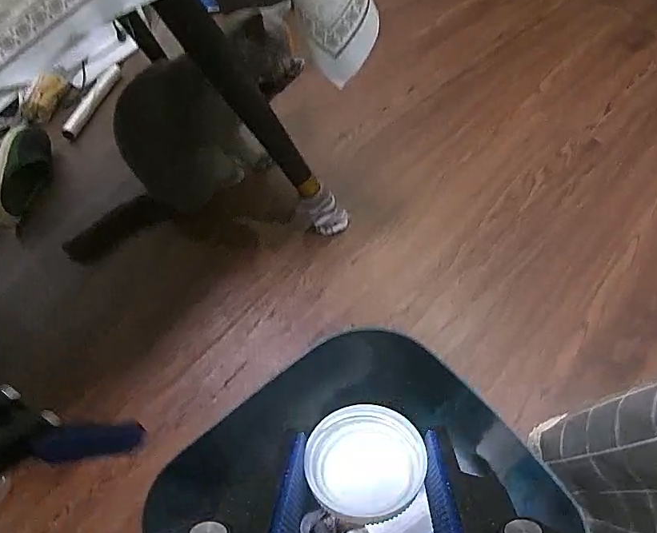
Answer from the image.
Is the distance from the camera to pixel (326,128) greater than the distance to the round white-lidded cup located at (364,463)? Yes
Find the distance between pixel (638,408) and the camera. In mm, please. 208 millimeters
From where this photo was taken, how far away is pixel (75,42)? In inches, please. 11.5 inches
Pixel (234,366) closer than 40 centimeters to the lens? No
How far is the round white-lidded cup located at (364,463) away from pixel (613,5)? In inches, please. 49.6 inches
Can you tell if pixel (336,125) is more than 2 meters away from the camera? No
